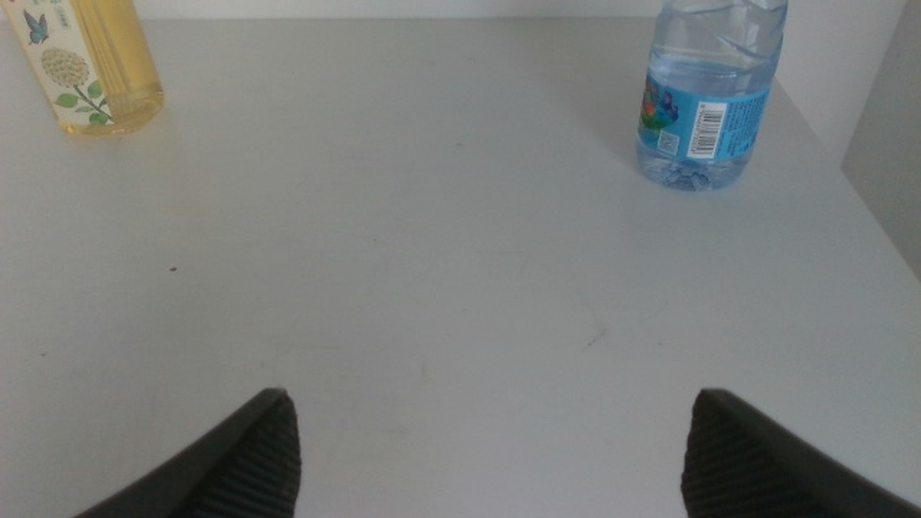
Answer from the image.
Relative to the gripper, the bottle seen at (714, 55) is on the right.
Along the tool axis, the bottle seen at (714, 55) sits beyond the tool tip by 23.6 centimeters.
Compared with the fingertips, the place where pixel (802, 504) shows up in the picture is lower.
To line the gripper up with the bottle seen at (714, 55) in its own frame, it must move 5.3 centimeters up.
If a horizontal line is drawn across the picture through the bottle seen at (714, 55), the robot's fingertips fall below it.
